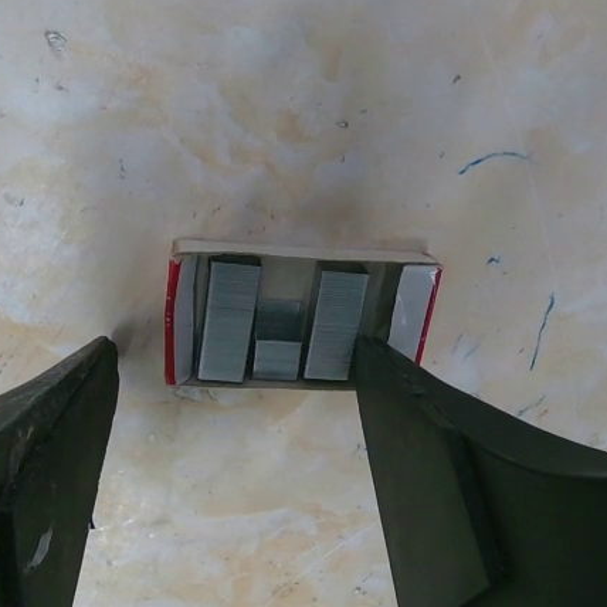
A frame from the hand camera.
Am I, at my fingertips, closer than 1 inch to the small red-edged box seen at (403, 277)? no
